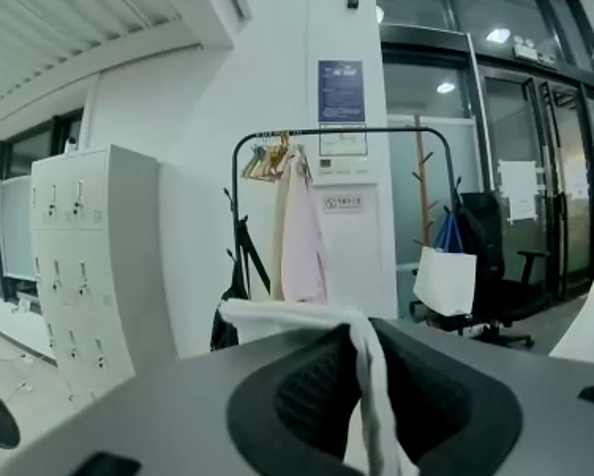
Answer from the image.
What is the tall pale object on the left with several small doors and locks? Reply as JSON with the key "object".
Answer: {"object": "locker cabinet"}
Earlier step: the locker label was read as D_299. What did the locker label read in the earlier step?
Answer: The locker label was read as D_299.
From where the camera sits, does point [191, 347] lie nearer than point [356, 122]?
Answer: No.
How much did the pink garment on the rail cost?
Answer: The photo can't show what the pink garment cost.
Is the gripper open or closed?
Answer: The gripper looks closed, with its two dark jaws meeting around a strip of white material.
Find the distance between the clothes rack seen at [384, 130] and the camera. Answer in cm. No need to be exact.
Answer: About 99 cm.
